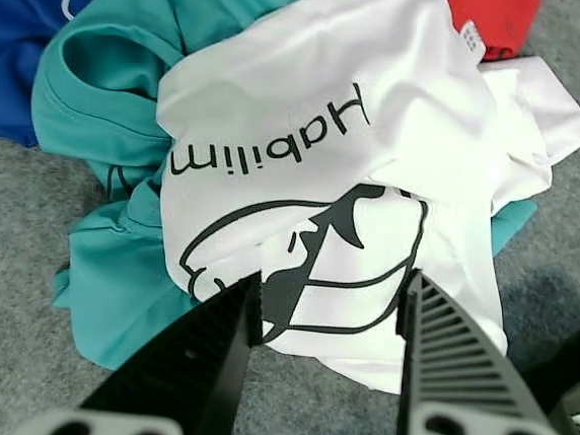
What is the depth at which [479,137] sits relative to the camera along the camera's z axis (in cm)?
18.7

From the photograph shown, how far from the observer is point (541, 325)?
0.796ft

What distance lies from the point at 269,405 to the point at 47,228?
0.470 ft

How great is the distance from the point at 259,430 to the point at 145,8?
0.676 ft

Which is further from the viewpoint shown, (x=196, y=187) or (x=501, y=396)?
(x=196, y=187)

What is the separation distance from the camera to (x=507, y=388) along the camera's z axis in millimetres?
85

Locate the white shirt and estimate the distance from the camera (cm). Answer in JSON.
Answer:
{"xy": [338, 176], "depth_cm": 16.4}

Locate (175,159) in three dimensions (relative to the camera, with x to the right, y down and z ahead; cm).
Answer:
(-4.4, -2.2, 17.7)

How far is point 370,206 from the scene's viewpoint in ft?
0.621

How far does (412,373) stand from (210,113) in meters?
0.136

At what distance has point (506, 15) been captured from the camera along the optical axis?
0.782ft

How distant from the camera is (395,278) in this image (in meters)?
0.190

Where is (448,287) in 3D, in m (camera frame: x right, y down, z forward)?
(0.069, 0.030, 0.202)

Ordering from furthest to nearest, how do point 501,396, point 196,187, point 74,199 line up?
1. point 74,199
2. point 196,187
3. point 501,396

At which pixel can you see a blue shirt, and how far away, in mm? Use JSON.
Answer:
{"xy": [13, 45], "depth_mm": 228}

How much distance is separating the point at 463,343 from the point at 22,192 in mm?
221

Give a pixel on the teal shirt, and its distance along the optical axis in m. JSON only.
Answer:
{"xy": [105, 106], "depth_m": 0.205}

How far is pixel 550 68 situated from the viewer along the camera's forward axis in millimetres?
259

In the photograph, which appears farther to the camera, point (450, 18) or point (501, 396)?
point (450, 18)

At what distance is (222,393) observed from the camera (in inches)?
3.76
